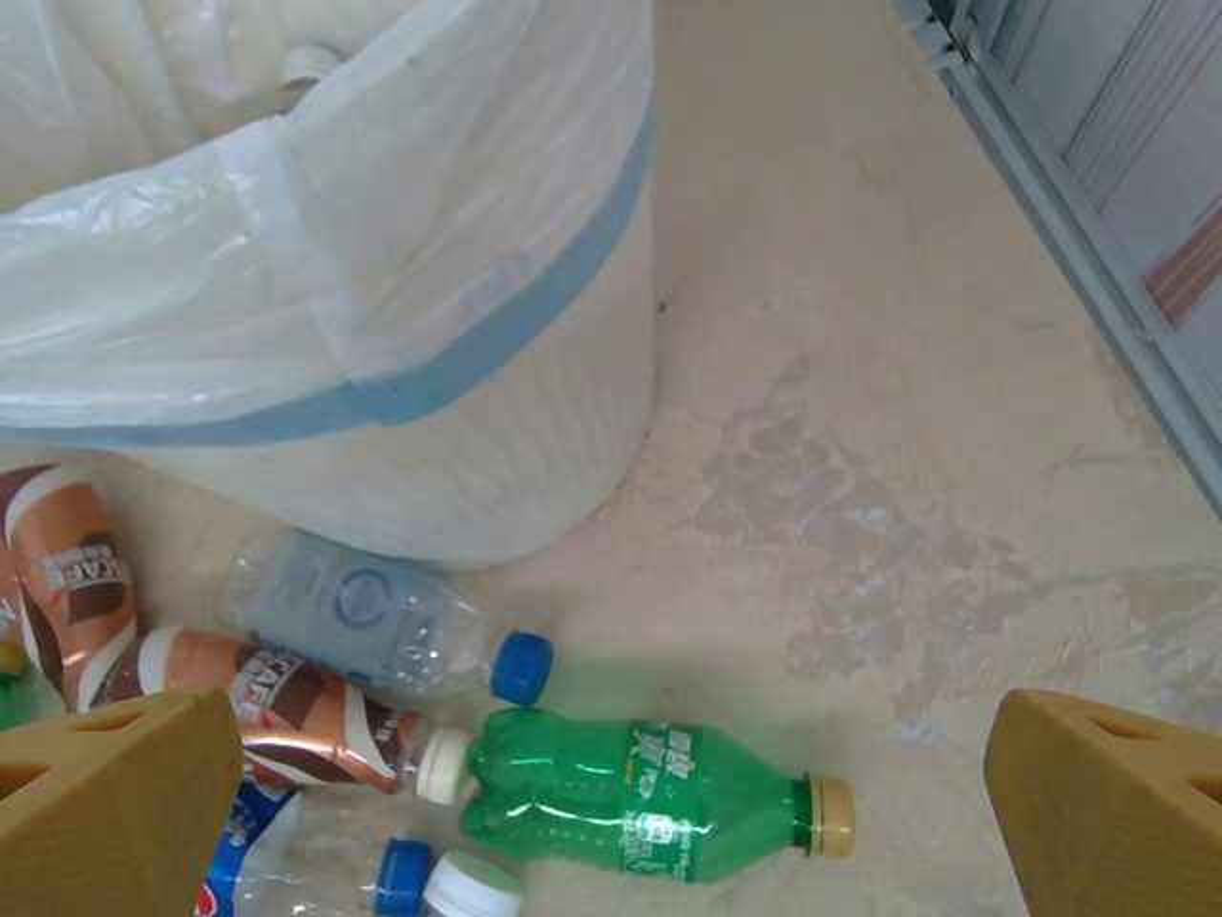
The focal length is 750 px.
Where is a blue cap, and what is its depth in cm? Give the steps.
Pixel: (524, 660)
Edge pixels: (513, 702), (530, 636)
Span in the image = √((530 − 513)² + (702 − 636)²) = 68 px
Real span ≈ 3.0 cm
Depth = focal length × real span ÷ span in the image = 750 × 3.0 ÷ 68 = 33.1 cm
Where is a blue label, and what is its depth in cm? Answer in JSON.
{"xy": [256, 807], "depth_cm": 33.0}
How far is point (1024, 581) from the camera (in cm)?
36.2
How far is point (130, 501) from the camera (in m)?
0.446
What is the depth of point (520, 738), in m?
0.322
